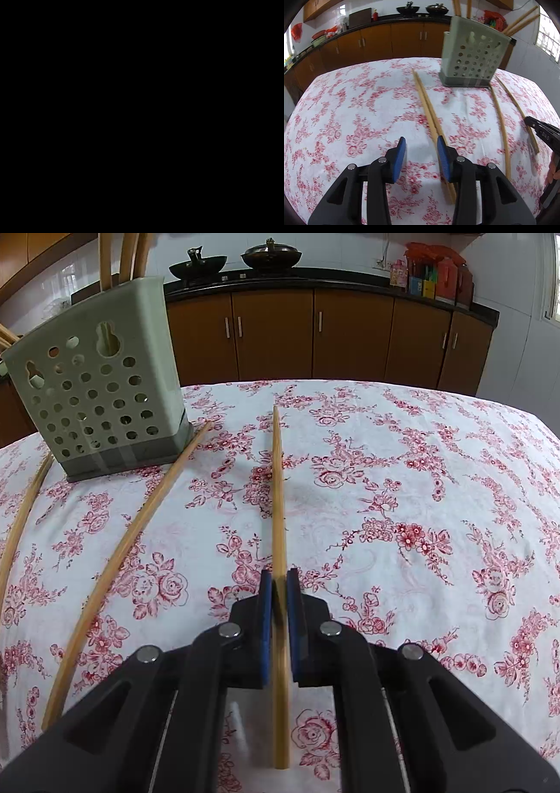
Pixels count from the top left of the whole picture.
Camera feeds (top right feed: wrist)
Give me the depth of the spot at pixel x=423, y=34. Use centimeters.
102.6 centimeters
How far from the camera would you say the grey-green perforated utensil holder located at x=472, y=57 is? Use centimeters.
16.5 centimeters
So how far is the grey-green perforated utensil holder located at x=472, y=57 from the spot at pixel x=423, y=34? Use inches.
47.1 inches
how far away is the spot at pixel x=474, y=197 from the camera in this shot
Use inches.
1.6 inches
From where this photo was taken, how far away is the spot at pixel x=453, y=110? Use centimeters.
17.4 centimeters
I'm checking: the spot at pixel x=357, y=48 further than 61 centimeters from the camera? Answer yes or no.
Yes
